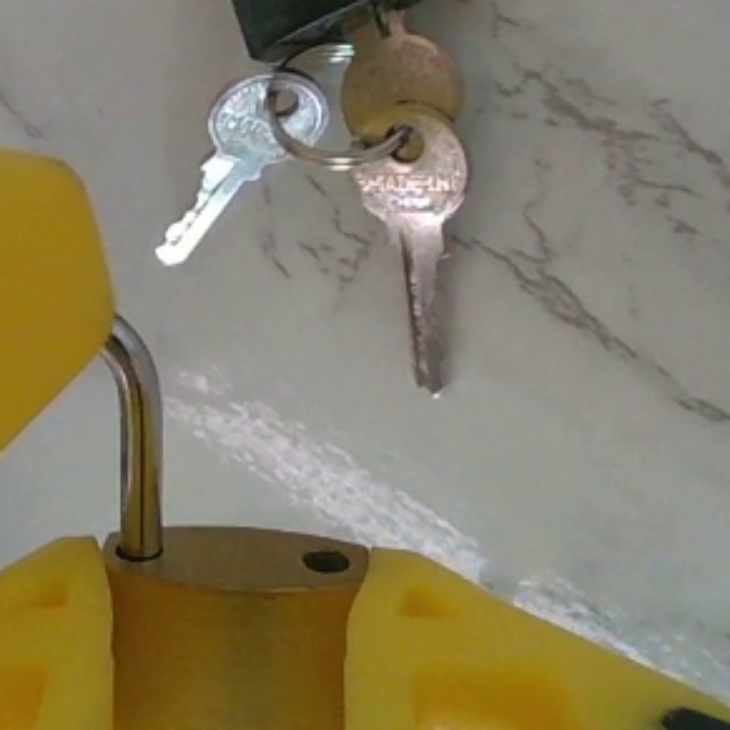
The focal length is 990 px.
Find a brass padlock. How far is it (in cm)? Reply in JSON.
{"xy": [232, 618], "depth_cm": 8.2}
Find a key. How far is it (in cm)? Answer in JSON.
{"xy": [242, 141], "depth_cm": 13.8}
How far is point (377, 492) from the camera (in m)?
0.142
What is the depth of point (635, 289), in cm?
12.0
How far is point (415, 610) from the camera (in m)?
0.079
